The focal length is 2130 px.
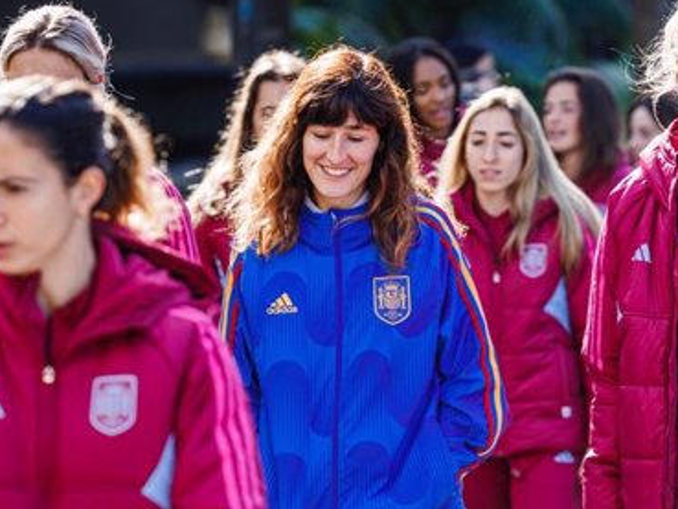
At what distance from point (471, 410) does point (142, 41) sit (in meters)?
13.8

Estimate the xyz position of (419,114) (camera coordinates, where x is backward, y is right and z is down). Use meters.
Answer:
(-8.48, 0.32, -0.56)

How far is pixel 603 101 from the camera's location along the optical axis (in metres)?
8.35

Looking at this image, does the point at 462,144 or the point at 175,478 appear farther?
the point at 462,144

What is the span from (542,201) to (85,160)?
3.69 meters

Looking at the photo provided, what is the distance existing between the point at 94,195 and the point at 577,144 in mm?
4802

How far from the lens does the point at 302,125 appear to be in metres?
5.53

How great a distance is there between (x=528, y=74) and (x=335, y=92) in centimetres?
1611

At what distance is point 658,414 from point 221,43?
14.5 metres

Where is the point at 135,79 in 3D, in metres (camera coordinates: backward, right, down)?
(-18.87, -1.79, -1.54)

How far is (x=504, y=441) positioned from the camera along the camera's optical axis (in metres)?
6.97

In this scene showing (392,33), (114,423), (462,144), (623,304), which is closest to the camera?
(114,423)

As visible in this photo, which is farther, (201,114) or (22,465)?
(201,114)

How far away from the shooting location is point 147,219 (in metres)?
3.95

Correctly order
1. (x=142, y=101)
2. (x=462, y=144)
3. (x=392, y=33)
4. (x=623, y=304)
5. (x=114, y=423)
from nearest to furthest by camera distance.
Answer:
(x=114, y=423) → (x=623, y=304) → (x=462, y=144) → (x=142, y=101) → (x=392, y=33)

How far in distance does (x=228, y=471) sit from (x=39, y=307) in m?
0.44

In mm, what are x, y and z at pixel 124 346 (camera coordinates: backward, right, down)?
(-3730, -375, 160)

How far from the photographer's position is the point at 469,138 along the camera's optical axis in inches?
291

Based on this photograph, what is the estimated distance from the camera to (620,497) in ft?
17.1

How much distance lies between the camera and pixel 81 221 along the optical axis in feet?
12.5

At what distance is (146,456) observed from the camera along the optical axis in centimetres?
369

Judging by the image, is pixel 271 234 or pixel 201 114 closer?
pixel 271 234

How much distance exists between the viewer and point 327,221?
544 centimetres
